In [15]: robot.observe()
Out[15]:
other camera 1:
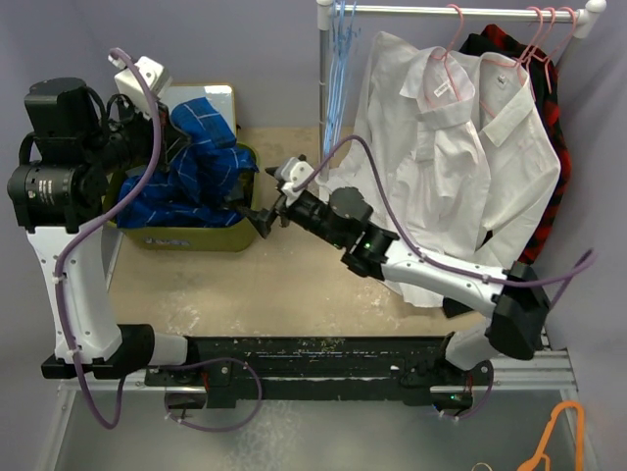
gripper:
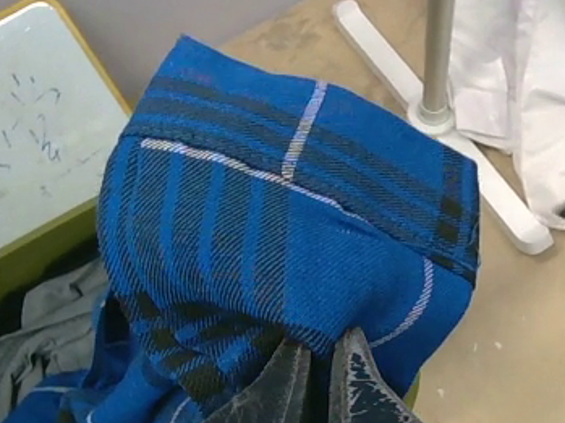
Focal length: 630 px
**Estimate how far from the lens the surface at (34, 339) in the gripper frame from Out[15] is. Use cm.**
52.0

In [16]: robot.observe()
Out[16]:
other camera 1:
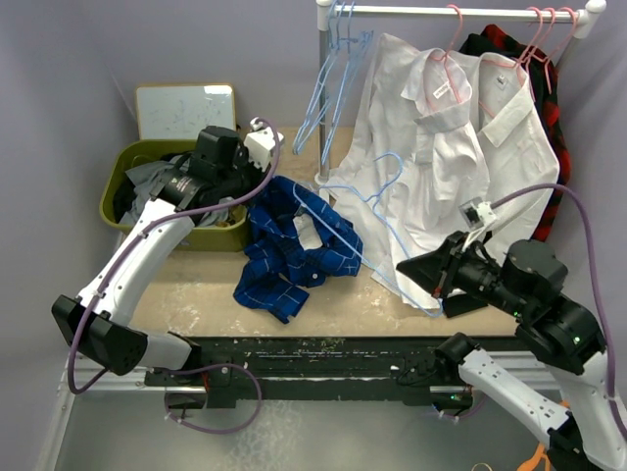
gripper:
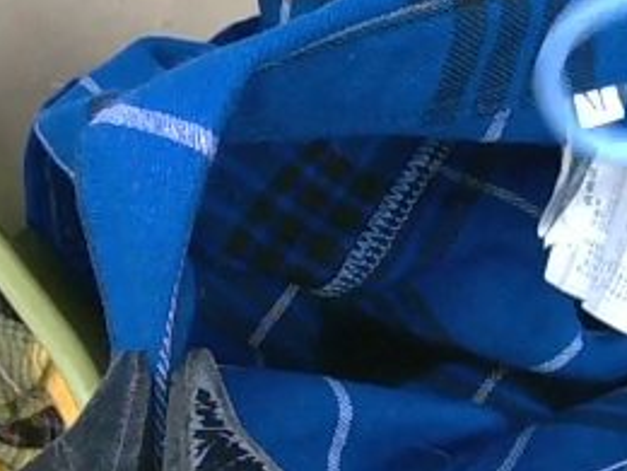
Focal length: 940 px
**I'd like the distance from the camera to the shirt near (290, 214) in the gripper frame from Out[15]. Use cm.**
13.6

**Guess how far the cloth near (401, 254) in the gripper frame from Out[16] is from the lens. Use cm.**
24.3

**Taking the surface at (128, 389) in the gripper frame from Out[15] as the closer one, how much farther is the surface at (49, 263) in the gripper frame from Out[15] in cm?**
37.7

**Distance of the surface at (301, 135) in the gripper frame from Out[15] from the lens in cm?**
14.5

